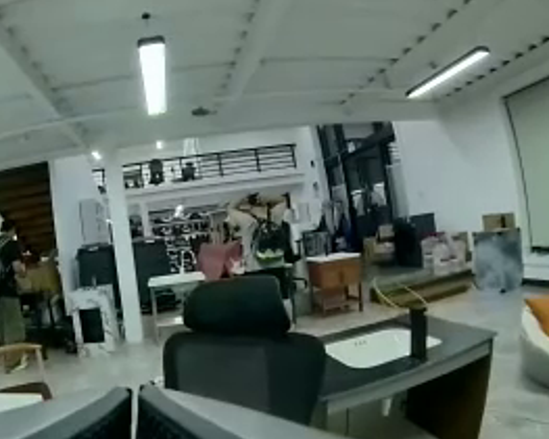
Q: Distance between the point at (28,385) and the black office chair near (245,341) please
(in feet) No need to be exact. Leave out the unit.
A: 5
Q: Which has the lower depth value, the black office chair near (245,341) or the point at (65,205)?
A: black office chair near (245,341)
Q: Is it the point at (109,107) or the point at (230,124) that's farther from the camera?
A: point at (230,124)
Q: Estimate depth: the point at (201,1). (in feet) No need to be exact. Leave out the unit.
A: 7
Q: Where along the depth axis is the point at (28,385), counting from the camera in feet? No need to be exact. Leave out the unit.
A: 5
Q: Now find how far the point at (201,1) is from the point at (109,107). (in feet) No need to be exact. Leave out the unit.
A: 6
